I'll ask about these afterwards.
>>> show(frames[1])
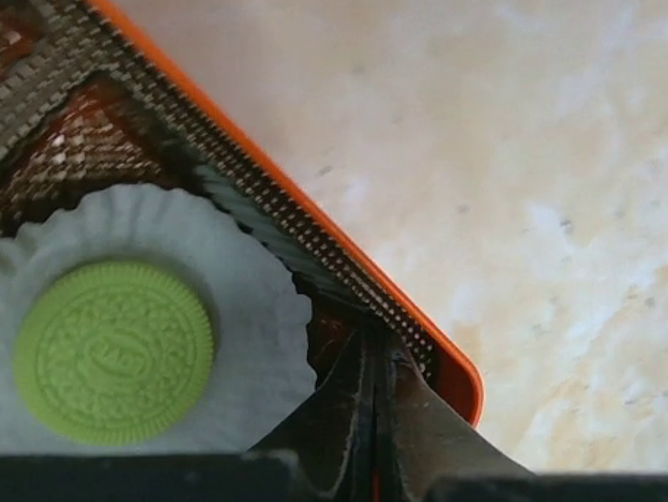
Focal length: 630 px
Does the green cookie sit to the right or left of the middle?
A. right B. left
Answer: B. left
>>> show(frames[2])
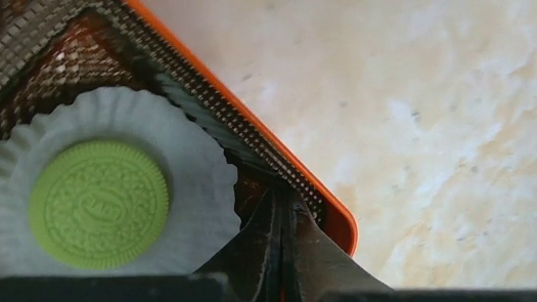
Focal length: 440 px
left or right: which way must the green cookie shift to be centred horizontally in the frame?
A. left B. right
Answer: B. right
